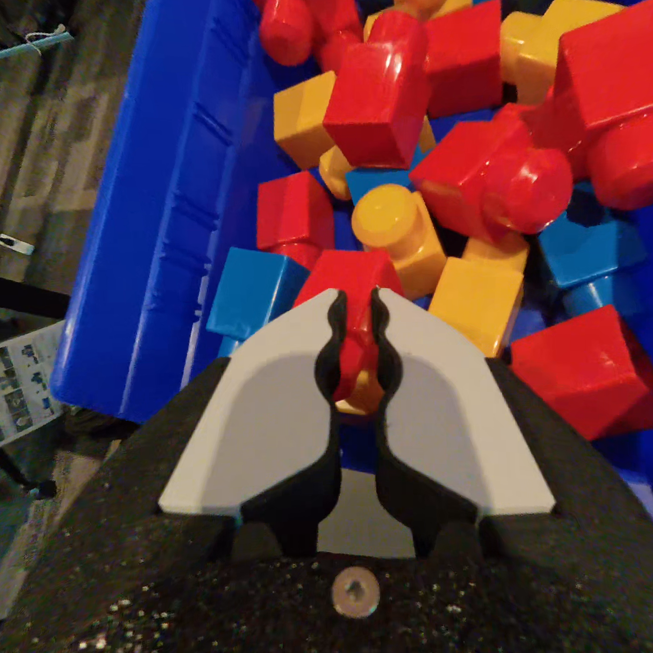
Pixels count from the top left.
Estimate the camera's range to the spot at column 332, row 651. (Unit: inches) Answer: around 1.8in
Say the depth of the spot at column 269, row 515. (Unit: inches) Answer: around 2.6in
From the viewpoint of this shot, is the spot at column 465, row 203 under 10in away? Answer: yes
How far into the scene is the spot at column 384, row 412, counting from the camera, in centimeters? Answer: around 8.1cm
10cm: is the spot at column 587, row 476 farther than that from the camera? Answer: no
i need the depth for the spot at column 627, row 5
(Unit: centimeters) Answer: around 17.3cm
